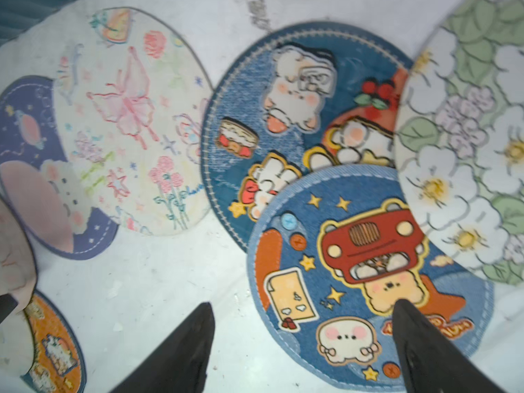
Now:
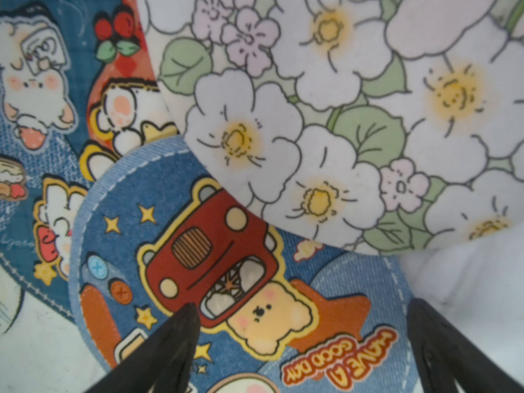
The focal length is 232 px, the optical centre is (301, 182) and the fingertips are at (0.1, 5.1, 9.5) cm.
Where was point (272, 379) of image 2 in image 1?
[375, 326]
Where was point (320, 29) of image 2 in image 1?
[511, 149]
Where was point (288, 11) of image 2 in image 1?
[497, 132]
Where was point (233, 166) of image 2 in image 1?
[423, 201]
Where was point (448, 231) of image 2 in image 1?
out of view
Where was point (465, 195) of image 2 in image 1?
out of view
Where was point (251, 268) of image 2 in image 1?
[399, 259]
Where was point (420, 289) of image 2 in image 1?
[498, 305]
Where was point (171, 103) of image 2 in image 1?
[399, 150]
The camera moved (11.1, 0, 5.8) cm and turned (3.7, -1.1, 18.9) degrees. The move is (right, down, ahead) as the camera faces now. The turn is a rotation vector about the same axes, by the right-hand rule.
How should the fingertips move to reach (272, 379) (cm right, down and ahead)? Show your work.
Same point in image 1: (375, 326)
Lens distortion: small
With the camera's turn undone = (375, 326) rotated by (-3.7, 1.1, -18.9) degrees = (430, 314)
Disparity in x = 430 − 272 = 158 px
Pixels from centre = 430 − 301 = 129 px
Depth = (focal length × move right − pixels from centre × move ahead) / disparity = (232 × 11.1 − 129 × 5.8) / 158 = (2575.2 − 748.2) / 158 = 1827 / 158 = 11.6 cm
Right of the camera ≈ -1.4 cm
Down from the camera ≈ 9.2 cm
From the fingertips = (right, down, depth) − fingertips = (-1.4, 9.2, 11.6) − (0.1, 5.1, 9.5) = (-1.5, 4.1, 2.1) cm
Between the fingers? no
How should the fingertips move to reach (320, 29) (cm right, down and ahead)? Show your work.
Same point in image 1: (511, 149)
Lens distortion: small
With the camera's turn undone = (511, 149) rotated by (-3.7, 1.1, -18.9) degrees = (496, 97)
Disparity in x = 496 − 320 = 176 px
Pixels from centre = 496 − 301 = 195 px
Depth = (focal length × move right − pixels from centre × move ahead) / disparity = (232 × 11.1 − 195 × 5.8) / 176 = (2575.2 − 1131) / 176 = 1444.2 / 176 = 8.2 cm
Right of the camera ≈ 0.7 cm
Down from the camera ≈ -5.1 cm
From the fingertips = (right, down, depth) − fingertips = (0.7, -5.1, 8.2) − (0.1, 5.1, 9.5) = (0.6, -10.2, -1.3) cm
Between the fingers? no
